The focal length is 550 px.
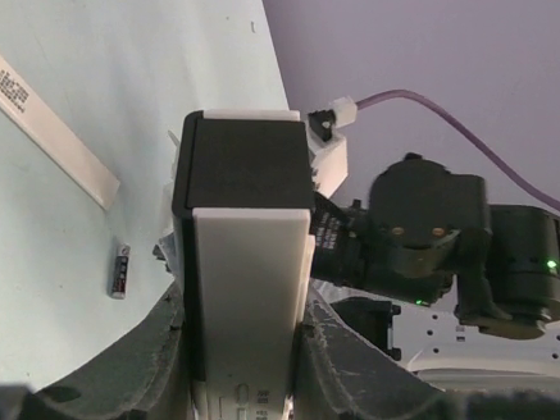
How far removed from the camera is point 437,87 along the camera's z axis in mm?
786

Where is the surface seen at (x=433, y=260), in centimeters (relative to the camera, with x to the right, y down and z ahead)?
(9.4, 3.1, 34.2)

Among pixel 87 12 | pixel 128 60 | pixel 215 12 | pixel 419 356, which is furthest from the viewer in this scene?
pixel 215 12

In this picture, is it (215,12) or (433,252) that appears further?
(215,12)

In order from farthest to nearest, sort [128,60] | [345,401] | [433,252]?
1. [128,60]
2. [433,252]
3. [345,401]

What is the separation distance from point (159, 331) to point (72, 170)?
1.071 ft

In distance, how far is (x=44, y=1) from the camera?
39.4 centimetres

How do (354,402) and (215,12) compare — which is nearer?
(354,402)

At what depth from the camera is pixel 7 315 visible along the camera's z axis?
0.331 metres

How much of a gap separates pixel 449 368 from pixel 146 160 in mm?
358

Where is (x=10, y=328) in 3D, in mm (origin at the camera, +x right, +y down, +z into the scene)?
(-167, 74, 332)

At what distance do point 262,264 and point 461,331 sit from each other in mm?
509

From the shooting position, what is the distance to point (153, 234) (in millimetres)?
477

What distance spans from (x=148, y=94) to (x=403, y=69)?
0.427m

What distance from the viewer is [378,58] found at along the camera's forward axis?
798mm

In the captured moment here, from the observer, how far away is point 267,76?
29.60 inches

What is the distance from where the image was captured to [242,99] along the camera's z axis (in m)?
0.676

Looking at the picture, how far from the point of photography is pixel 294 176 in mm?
91

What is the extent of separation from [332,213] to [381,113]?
0.456 meters

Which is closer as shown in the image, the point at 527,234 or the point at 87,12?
the point at 527,234

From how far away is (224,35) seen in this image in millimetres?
654

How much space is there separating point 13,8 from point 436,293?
1.141 ft

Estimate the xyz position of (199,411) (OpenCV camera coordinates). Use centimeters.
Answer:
(-1.8, 4.6, 12.3)
